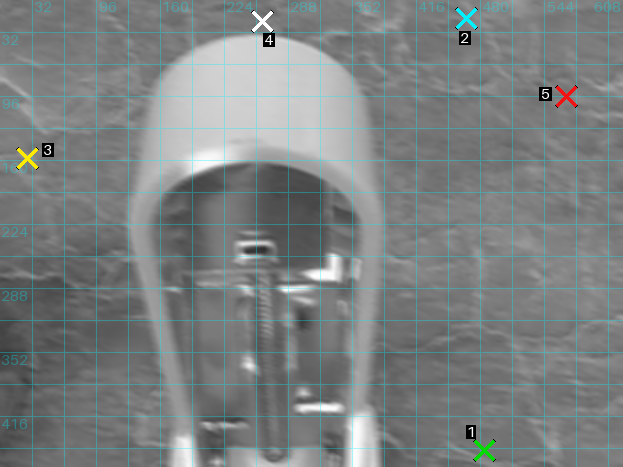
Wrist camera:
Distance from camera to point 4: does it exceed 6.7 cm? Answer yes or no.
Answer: yes
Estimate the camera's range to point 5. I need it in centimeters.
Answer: 14.2 cm
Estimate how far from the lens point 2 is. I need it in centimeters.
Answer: 14.4 cm
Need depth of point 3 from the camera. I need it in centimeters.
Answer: 14.0 cm
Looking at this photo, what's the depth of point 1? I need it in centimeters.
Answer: 13.2 cm
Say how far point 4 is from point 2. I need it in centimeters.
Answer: 3.3 cm
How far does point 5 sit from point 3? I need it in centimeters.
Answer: 8.7 cm
